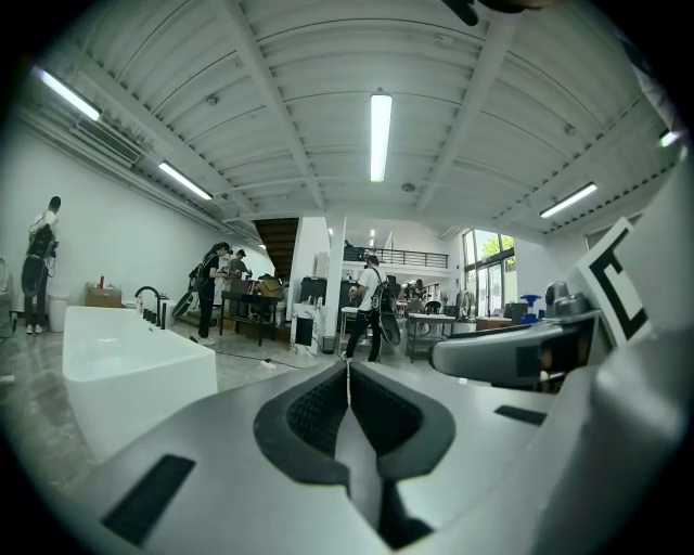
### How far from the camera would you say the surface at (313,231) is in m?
4.31

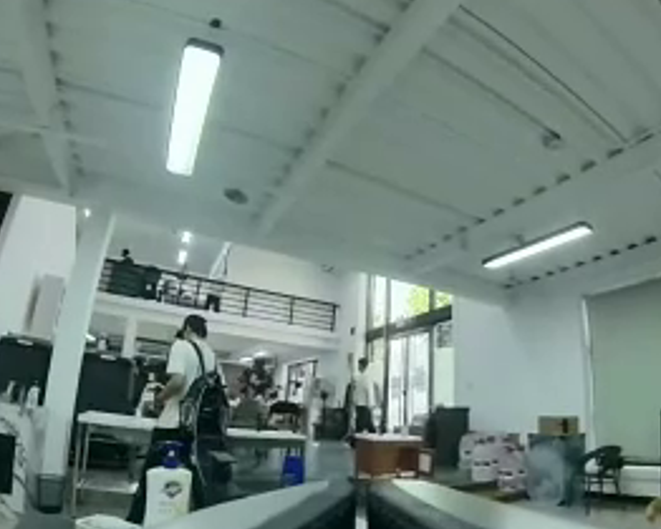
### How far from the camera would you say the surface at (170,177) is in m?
3.51

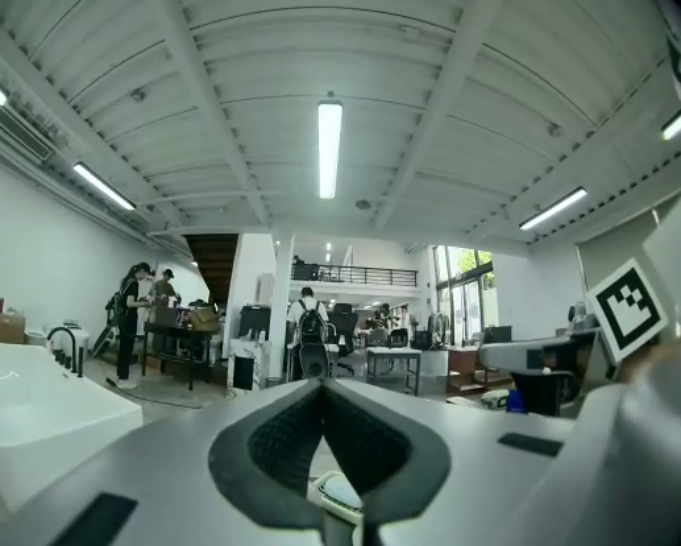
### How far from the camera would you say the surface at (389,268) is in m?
5.83

